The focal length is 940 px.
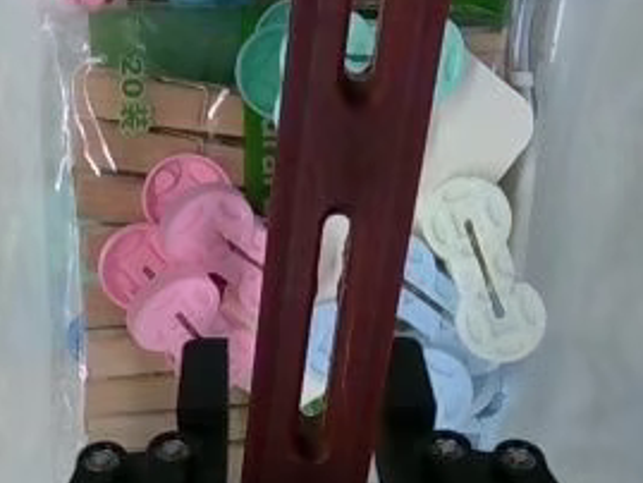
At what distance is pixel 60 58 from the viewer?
0.26 m

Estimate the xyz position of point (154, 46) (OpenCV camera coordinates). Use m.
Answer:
(-0.046, -0.053, 0.256)

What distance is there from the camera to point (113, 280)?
0.26 m

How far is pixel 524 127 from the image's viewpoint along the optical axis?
273mm

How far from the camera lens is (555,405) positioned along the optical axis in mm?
306

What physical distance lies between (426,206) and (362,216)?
0.14 meters

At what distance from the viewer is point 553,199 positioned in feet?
0.99

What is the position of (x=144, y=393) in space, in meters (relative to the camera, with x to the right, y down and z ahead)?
(-0.051, 0.044, 0.267)

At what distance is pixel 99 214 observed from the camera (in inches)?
10.39

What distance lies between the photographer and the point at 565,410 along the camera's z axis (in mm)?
305

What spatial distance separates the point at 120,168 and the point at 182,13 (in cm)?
4.6

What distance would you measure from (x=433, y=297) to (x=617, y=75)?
0.277 ft

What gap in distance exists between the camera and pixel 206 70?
10.14 inches

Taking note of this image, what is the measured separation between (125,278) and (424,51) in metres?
0.15

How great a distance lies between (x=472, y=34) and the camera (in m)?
0.27

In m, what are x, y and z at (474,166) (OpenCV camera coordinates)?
(0.043, -0.021, 0.271)
